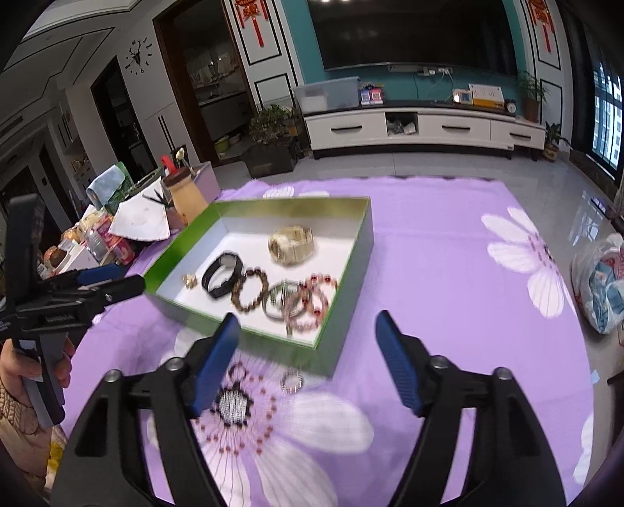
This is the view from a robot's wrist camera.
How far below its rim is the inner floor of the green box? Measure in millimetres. About 73 mm
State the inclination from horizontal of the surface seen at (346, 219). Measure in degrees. About 87 degrees
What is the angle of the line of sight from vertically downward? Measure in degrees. About 49 degrees
